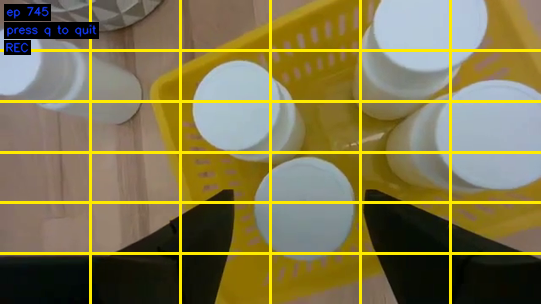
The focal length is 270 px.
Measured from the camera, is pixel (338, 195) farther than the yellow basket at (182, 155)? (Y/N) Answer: N
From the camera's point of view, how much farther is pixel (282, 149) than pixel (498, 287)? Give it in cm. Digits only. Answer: 7.2
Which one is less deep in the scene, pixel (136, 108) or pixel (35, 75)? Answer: pixel (35, 75)
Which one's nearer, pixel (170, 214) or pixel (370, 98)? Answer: pixel (370, 98)
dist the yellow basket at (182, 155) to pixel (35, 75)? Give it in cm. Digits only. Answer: 8.1
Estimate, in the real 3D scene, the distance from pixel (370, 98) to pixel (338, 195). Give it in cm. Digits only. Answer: 6.0
